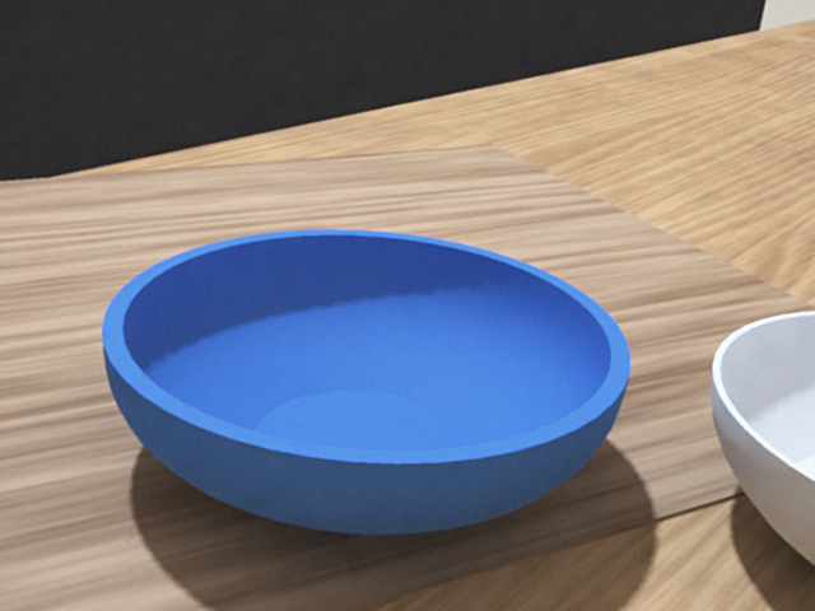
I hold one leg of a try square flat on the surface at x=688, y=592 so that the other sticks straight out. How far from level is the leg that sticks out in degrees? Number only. 90
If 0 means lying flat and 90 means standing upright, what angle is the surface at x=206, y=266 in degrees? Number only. 87
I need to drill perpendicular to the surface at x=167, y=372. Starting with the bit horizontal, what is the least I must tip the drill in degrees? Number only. 46
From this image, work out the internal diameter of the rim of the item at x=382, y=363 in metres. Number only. 0.112
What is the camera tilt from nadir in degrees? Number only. 66
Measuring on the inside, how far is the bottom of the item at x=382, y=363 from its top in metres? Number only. 0.034
